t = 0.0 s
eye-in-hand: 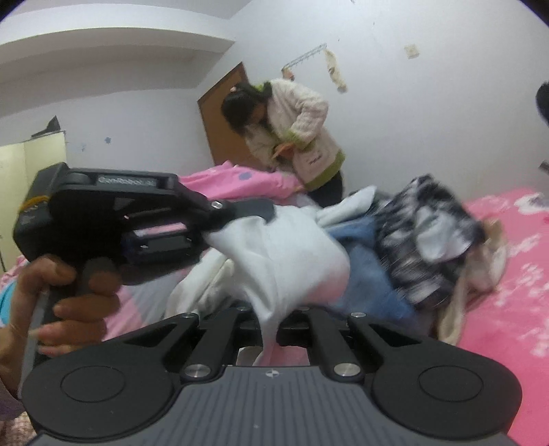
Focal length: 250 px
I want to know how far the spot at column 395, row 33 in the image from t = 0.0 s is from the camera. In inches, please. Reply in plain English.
About 38.5 in from the camera.

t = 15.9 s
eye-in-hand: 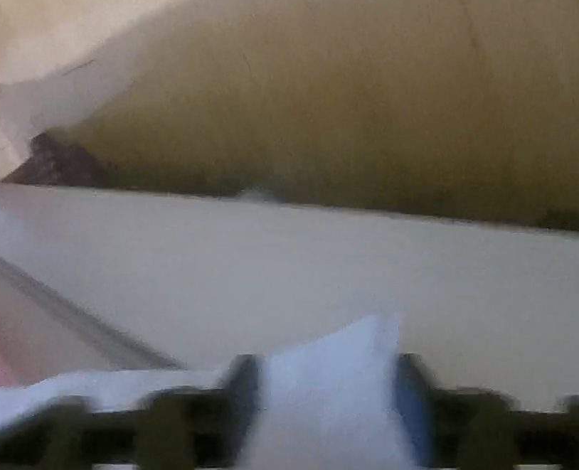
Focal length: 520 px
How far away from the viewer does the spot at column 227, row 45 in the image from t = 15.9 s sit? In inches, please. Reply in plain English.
18.3 in or so.

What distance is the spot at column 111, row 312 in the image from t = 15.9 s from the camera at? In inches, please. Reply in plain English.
Looks like 13.8 in.

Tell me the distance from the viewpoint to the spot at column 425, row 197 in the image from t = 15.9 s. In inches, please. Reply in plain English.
The camera is 17.3 in from the spot at column 425, row 197 in the image from t = 15.9 s.

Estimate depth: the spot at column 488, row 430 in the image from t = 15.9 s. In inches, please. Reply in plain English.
It's 2.9 in away.

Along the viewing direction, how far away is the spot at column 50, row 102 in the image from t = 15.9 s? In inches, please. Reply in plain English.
Maybe 31.6 in.

